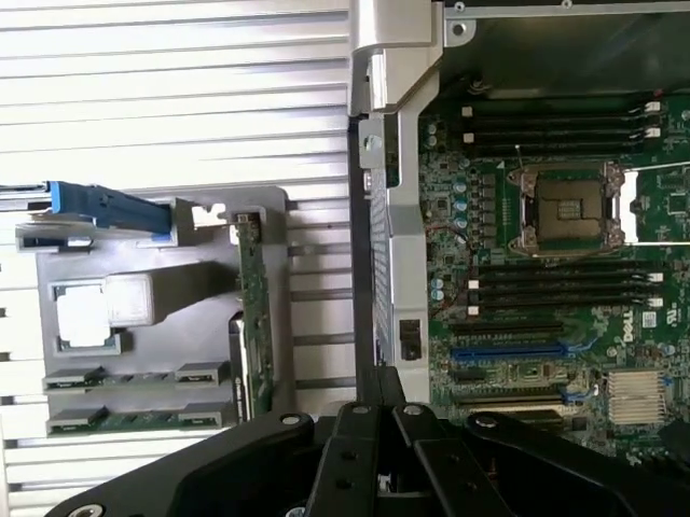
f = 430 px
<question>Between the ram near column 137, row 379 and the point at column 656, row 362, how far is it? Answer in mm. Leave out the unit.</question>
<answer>443</answer>
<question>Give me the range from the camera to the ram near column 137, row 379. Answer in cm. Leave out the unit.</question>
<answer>36.0</answer>
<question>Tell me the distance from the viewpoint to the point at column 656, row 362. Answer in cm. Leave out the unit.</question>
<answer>35.8</answer>
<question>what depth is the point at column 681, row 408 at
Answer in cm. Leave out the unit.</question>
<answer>36.0</answer>
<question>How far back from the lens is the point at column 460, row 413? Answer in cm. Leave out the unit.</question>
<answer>36.2</answer>
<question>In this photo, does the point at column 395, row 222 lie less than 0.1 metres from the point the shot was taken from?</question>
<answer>no</answer>
